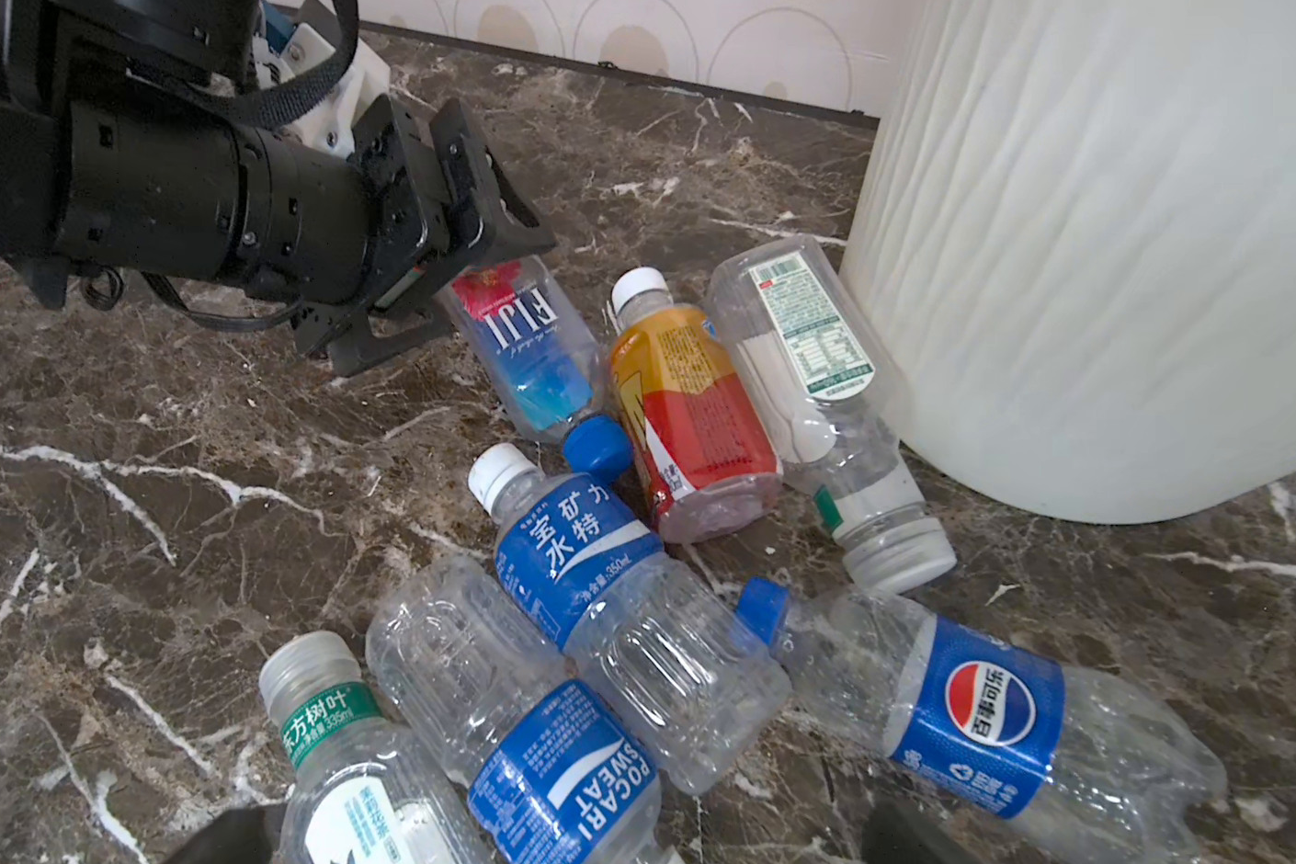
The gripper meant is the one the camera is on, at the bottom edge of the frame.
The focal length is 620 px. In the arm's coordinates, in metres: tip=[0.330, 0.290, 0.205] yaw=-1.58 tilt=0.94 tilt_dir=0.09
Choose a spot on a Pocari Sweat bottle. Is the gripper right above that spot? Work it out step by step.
Pocari Sweat bottle: at (564, 788)
Spot straight below the gripper: (613, 827)
Gap right in the image ≈ -0.016 m
Gap up in the image ≈ 0.012 m
Image right, in the arm's axes = (cos(yaw), sin(yaw)) = (cos(-1.58), sin(-1.58)) = (-0.009, -1.000)
Image up, in the arm's axes = (-sin(yaw), cos(yaw)) = (1.000, -0.009)
Move = gap right × image right + gap up × image up = -0.016 × (-0.009, -1.000) + 0.012 × (1.000, -0.009) = (0.012, 0.016) m
New position = tip + move = (0.330, 0.290) + (0.012, 0.016) = (0.342, 0.306) m
Length of the move = √(0.012² + 0.016²) = 0.02000 m
Lined up (within 0.02 m)? 0.02000 ≥ 0.02, so no
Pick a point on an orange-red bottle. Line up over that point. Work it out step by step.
Orange-red bottle: at (697, 408)
Spot straight below the gripper: (613, 827)
Gap right in the image ≈ 0.044 m
Gap up in the image ≈ 0.153 m
Image right, in the arm's axes = (cos(yaw), sin(yaw)) = (cos(-1.58), sin(-1.58)) = (-0.009, -1.000)
Image up, in the arm's axes = (-sin(yaw), cos(yaw)) = (1.000, -0.009)
Move = gap right × image right + gap up × image up = 0.044 × (-0.009, -1.000) + 0.153 × (1.000, -0.009) = (0.153, -0.045) m
New position = tip + move = (0.330, 0.290) + (0.153, -0.045) = (0.483, 0.245) m
Length of the move = √(0.153² + (-0.045)²) = 0.159 m
Lined up before moving (within 0.02 m)? 0.159 ≥ 0.02, so no
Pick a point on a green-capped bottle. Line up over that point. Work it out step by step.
Green-capped bottle: at (393, 856)
Spot straight below the gripper: (613, 827)
Gap right in the image ≈ -0.077 m
Gap up in the image ≈ -0.008 m
Image right, in the arm's axes = (cos(yaw), sin(yaw)) = (cos(-1.58), sin(-1.58)) = (-0.009, -1.000)
Image up, in the arm's axes = (-sin(yaw), cos(yaw)) = (1.000, -0.009)
Move = gap right × image right + gap up × image up = -0.077 × (-0.009, -1.000) + (-0.008) × (1.000, -0.009) = (-0.007, 0.077) m
New position = tip + move = (0.330, 0.290) + (-0.007, 0.077) = (0.323, 0.367) m
Length of the move = √((-0.007)² + 0.077²) = 0.077 m
Lined up before moving (within 0.02 m)? 0.077 ≥ 0.02, so no
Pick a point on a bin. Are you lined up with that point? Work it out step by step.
Bin: at (1164, 224)
Spot straight below the gripper: (613, 827)
Gap right in the image ≈ 0.158 m
Gap up in the image ≈ 0.133 m
Image right, in the arm's axes = (cos(yaw), sin(yaw)) = (cos(-1.58), sin(-1.58)) = (-0.009, -1.000)
Image up, in the arm's axes = (-sin(yaw), cos(yaw)) = (1.000, -0.009)
Move = gap right × image right + gap up × image up = 0.158 × (-0.009, -1.000) + 0.133 × (1.000, -0.009) = (0.132, -0.159) m
New position = tip + move = (0.330, 0.290) + (0.132, -0.159) = (0.462, 0.131) m
Length of the move = √(0.132² + (-0.159)²) = 0.207 m
Lined up (within 0.02 m)? 0.207 ≥ 0.02, so no
